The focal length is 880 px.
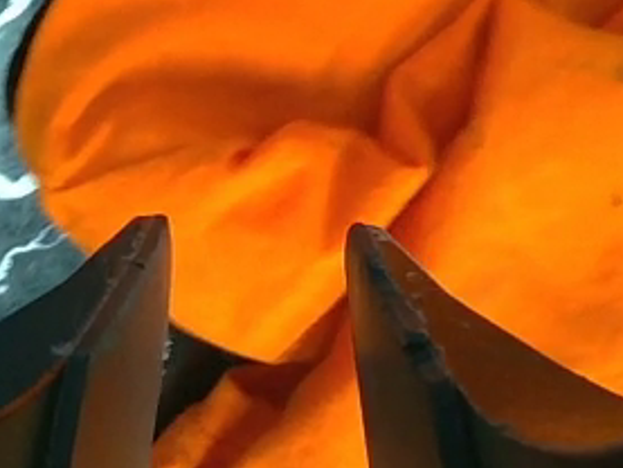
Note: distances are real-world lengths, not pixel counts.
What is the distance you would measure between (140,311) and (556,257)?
16.6 cm

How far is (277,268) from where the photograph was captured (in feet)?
0.706

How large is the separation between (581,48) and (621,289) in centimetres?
8.3

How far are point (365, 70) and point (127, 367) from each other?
0.478 ft

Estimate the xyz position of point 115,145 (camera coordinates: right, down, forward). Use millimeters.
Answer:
(-43, -20, 190)

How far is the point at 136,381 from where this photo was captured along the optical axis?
11.4 centimetres

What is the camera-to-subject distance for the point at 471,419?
70 mm

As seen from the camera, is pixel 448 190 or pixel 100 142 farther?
pixel 448 190

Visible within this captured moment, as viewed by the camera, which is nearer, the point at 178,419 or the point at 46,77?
the point at 46,77

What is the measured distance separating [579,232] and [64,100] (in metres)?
0.149

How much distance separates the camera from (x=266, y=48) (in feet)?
0.705

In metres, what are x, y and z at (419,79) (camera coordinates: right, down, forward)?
(0.029, -0.041, 0.232)

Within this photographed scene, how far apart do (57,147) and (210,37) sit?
4.5 centimetres

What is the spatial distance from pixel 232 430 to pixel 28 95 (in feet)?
0.402

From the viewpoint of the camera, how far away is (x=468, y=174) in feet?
0.724

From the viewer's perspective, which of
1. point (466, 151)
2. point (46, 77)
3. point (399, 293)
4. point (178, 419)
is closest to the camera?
point (399, 293)

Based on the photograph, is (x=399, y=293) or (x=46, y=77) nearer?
(x=399, y=293)

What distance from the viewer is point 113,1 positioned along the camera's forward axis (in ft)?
0.624

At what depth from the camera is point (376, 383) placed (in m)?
0.114

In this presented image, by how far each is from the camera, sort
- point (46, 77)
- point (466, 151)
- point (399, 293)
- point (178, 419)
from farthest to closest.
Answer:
point (178, 419)
point (466, 151)
point (46, 77)
point (399, 293)

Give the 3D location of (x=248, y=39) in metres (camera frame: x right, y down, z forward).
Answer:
(-0.015, -0.048, 0.211)

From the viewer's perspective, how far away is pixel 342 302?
236 millimetres

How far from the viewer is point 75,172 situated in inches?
7.43
